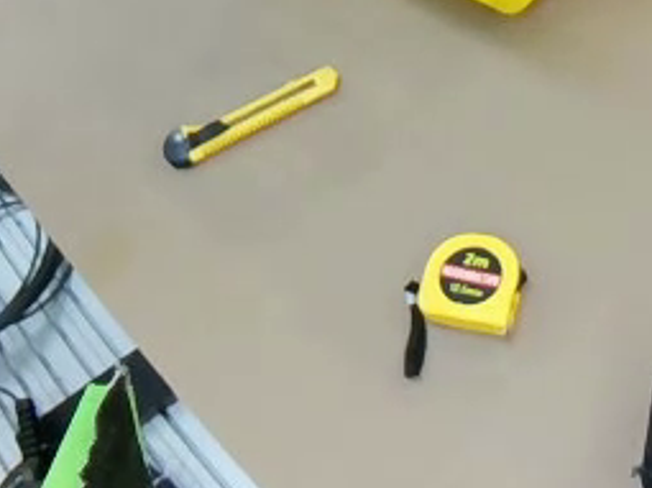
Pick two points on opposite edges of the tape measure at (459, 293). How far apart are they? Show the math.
Physical size ≈ 7.4 cm
Opposite edges: (412, 317), (520, 264)
Size in pixels = √((520 - 412)² + (317 - 264)²) = 120 px
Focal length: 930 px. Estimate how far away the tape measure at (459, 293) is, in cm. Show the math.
Distance = focal length · physical size / size in pixels = 930 · 7.4 / 120 = 57.4 cm
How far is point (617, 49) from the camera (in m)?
0.64
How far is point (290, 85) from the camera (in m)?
0.71
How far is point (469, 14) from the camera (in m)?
0.70
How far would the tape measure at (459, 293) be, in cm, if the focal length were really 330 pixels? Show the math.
Distance = focal length · physical size / size in pixels = 330 · 7.4 / 120 = 20.4 cm
